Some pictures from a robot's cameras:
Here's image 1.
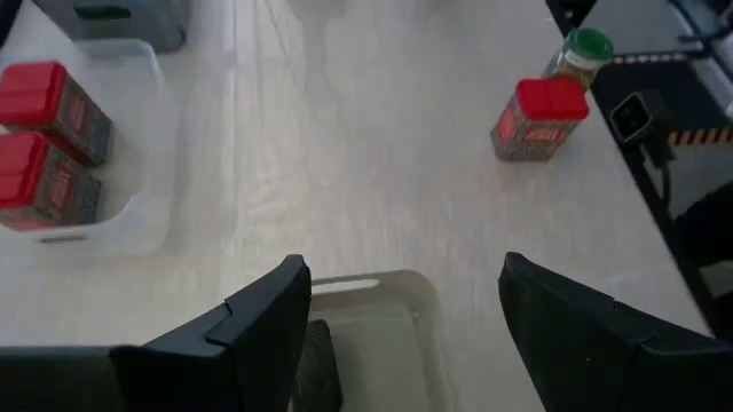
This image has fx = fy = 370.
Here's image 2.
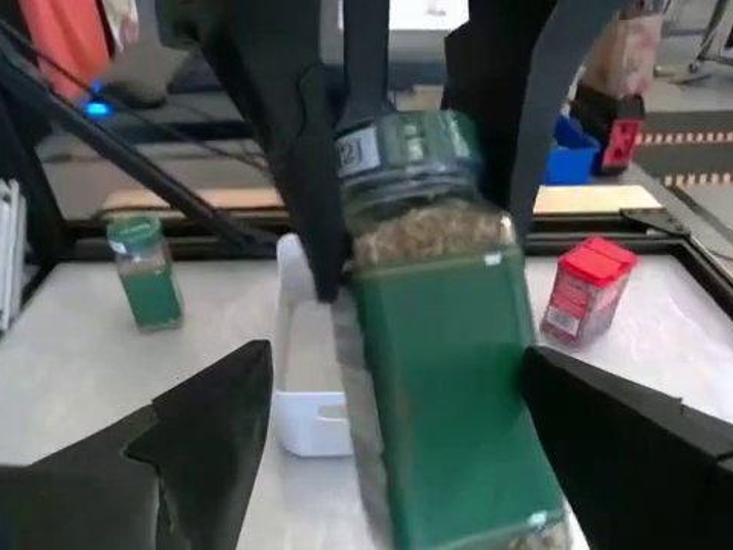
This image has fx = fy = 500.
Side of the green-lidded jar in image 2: left.
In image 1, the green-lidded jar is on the right.
